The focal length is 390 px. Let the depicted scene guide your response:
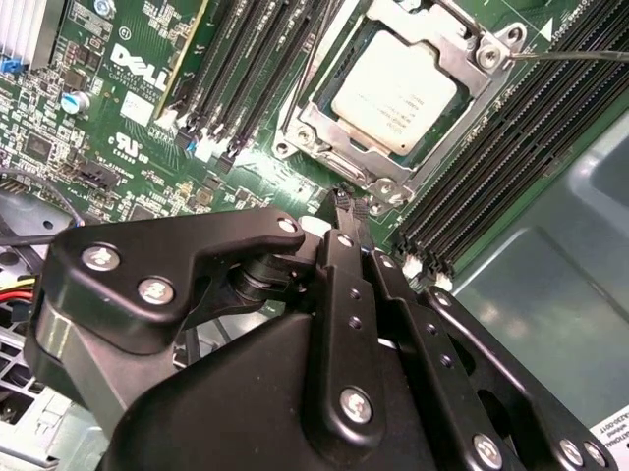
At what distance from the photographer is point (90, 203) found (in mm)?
205

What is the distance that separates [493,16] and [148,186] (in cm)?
17.5

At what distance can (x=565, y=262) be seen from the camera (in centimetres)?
16.2

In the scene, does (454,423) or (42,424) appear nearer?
(454,423)

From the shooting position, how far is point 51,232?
23.0 cm

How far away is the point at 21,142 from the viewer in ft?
0.625

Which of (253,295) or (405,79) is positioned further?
(405,79)

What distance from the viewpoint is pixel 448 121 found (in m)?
0.176

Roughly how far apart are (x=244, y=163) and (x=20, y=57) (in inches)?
4.06

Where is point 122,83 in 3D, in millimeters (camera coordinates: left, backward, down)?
(86, -175, -67)

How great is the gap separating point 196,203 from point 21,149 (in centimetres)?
9.0

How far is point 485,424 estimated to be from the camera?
0.242 ft

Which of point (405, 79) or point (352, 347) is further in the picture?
point (405, 79)

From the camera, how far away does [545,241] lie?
176 millimetres

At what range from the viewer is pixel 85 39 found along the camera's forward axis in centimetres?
16.7

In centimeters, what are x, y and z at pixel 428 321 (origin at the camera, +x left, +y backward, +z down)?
(-3.0, -10.0, 2.3)

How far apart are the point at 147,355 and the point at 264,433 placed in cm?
2.6

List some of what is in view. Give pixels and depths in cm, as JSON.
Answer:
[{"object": "cover", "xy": [320, 121], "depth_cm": 17.2}, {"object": "socket", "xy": [335, 166], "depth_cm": 18.3}]
